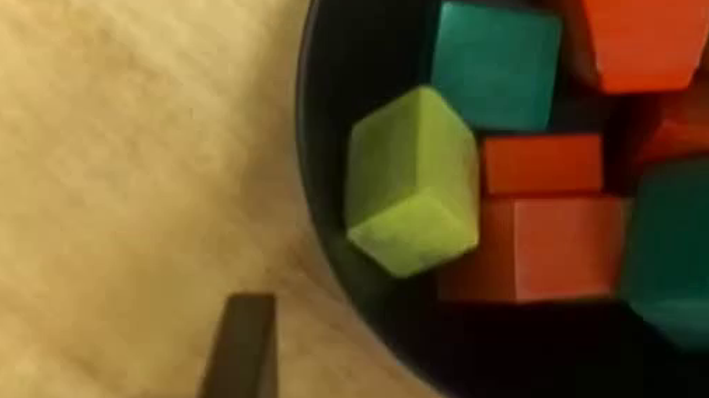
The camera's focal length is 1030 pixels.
Prompt: Edge to edge, how wide is the teal block at pixel (495, 51)? Report lengths in cm. Digits only.
Response: 3.4

Prompt: From the camera, how far is the teal block at pixel (495, 51)? Report lengths in cm. Digits only.
Response: 27.3

Prompt: distance the red block at pixel (638, 6) and the teal block at pixel (495, 51)
Report lengths in cm. Digits only.
Response: 3.8

